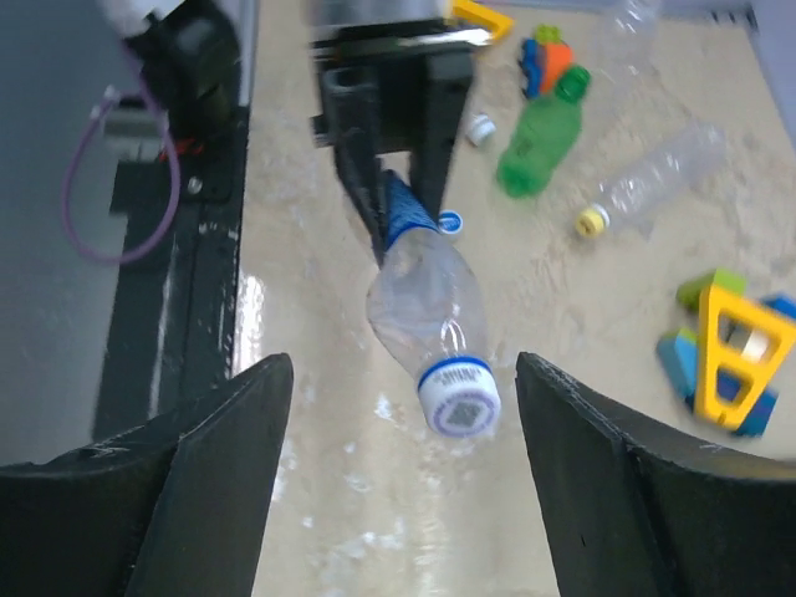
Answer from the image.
Which direction, left or right as seen in the image, should the yellow cap near x=590, y=224 be nudged to get it farther from the bottle near x=427, y=317?
(A) right
(B) left
=> A
After a vertical cut through the gripper's center, which piece, left or right, should I keep to hold on to the green cap near x=573, y=83?
(A) right
(B) left
=> A
If I nudge the yellow cap near x=590, y=224 horizontally to decrease its separation from the gripper, does it move left or right?
(A) left
(B) right
=> A
Sweeping your eyes left to right across the picture, which one do you see second, the bottle near x=427, y=317 or the green cap near x=573, y=83?
(A) the green cap
(B) the bottle
=> A
